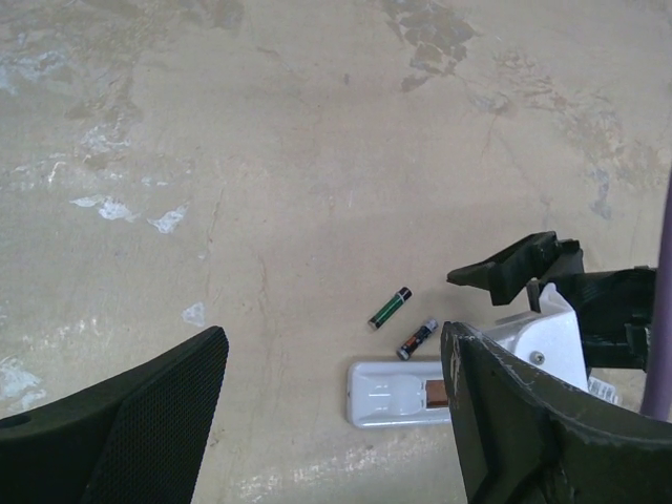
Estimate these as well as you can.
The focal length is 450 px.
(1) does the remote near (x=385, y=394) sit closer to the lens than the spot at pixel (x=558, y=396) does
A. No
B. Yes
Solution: A.
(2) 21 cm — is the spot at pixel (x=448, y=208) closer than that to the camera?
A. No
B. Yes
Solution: A.
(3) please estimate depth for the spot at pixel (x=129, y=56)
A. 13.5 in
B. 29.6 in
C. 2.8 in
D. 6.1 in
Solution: A.
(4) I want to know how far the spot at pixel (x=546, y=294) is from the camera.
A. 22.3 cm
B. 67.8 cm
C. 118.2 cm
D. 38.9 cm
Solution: A.
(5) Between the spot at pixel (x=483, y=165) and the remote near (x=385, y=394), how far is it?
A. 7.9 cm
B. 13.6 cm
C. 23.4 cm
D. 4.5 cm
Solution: C.
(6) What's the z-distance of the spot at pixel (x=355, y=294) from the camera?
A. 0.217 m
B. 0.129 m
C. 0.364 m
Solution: C.
